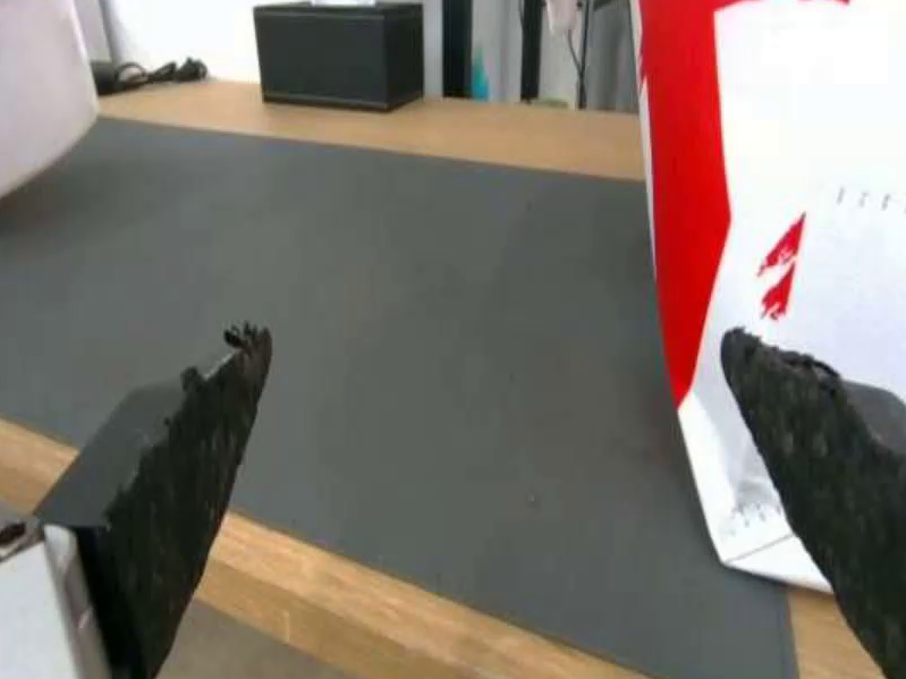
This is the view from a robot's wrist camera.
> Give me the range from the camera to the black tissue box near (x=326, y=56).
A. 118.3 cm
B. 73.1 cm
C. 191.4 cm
B
